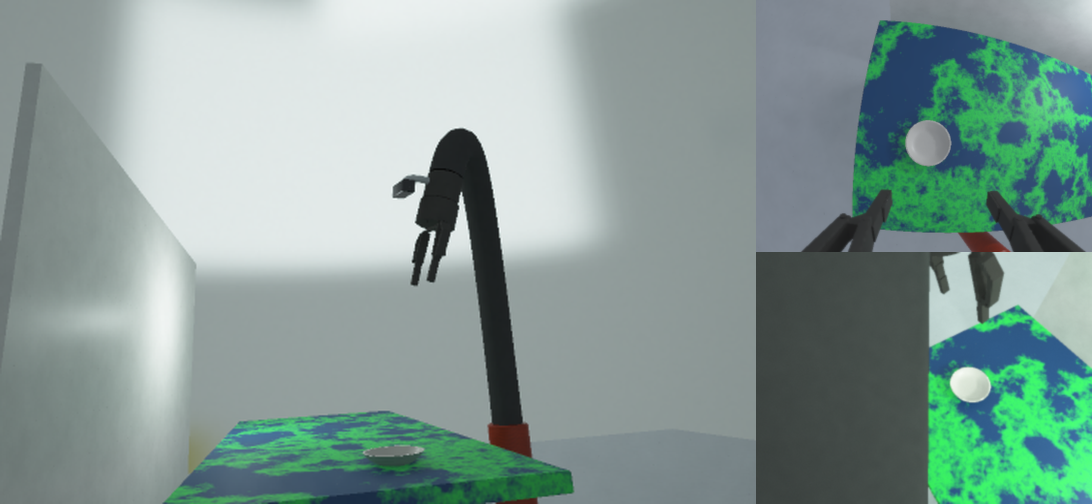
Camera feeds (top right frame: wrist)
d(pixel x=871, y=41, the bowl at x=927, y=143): 44 in
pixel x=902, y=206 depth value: 17 in
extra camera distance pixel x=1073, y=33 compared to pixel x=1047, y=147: 3 in
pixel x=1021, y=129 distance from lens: 19 in
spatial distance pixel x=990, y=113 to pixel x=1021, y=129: 4 in
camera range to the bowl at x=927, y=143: 18 in
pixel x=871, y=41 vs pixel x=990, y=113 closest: Pixel x=990, y=113
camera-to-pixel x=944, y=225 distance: 17 in
